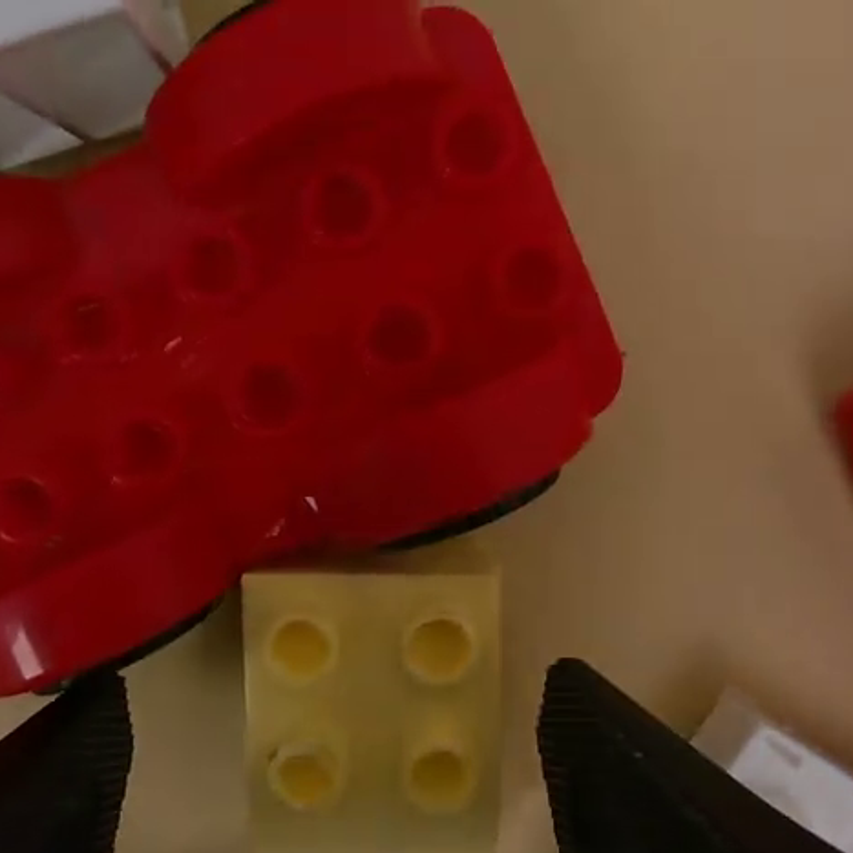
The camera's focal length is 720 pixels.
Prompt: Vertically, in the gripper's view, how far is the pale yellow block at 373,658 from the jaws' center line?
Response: 11 millimetres up

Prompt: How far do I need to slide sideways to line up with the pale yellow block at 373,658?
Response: 4 millimetres to the right

